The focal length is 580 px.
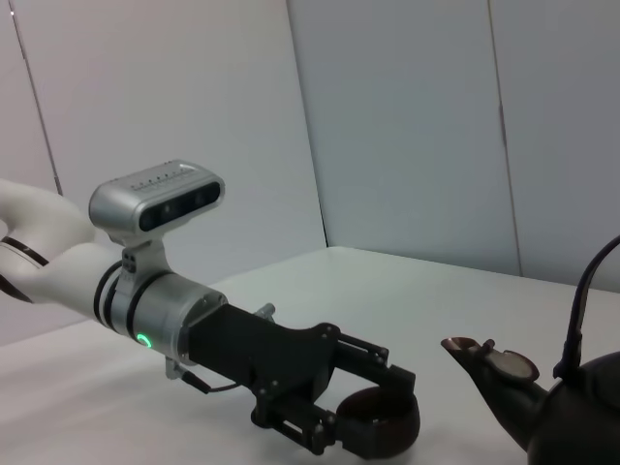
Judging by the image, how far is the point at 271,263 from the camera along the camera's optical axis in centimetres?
97.0

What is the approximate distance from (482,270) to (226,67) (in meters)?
0.48

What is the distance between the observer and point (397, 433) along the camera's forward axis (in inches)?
14.36

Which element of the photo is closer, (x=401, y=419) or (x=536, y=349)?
(x=401, y=419)

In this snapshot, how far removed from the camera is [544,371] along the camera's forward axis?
0.46 m

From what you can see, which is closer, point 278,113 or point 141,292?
point 141,292

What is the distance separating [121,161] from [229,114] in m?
0.18

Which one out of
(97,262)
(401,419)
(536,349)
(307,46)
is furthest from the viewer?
(307,46)

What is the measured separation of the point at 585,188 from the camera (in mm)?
610

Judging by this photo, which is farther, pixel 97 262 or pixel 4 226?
pixel 4 226

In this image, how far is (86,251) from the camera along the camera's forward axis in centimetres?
45.8

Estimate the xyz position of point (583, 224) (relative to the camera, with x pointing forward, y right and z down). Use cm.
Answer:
(62.5, 28.2, -1.0)

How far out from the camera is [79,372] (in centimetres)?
62.7

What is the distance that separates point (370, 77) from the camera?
32.77 inches

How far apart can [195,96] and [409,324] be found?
484 mm

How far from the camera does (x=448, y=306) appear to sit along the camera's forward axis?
2.100 ft

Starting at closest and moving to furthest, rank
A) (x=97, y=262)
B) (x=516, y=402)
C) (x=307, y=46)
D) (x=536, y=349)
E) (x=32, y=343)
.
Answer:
(x=516, y=402), (x=97, y=262), (x=536, y=349), (x=32, y=343), (x=307, y=46)

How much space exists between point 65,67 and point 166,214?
0.50 metres

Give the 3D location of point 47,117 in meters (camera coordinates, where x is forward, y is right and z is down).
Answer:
(0.770, -0.349, -0.151)

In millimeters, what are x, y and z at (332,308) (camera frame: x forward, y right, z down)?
(697, 19, 89)

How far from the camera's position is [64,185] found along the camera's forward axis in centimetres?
78.8

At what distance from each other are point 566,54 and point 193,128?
51.8 cm

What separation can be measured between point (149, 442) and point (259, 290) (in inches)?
15.23
